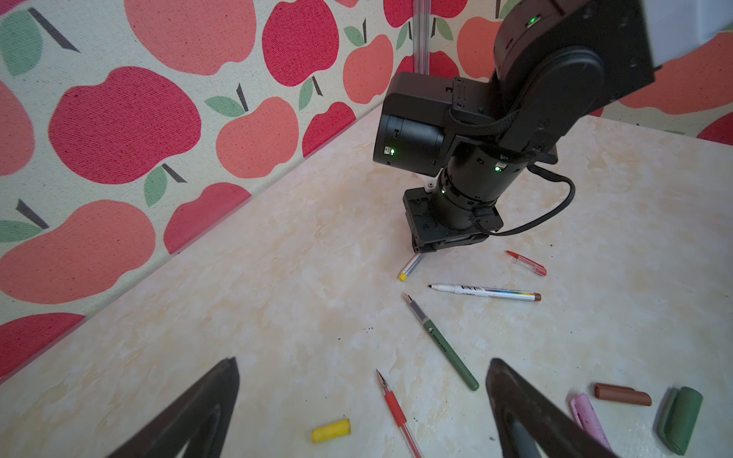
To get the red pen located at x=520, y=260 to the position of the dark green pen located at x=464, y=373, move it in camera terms 4.3 inches to the left, 4.1 inches down and 3.0 inches back.
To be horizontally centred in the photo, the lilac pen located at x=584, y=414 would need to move left.
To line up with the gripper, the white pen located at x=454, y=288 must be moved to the left in this image.
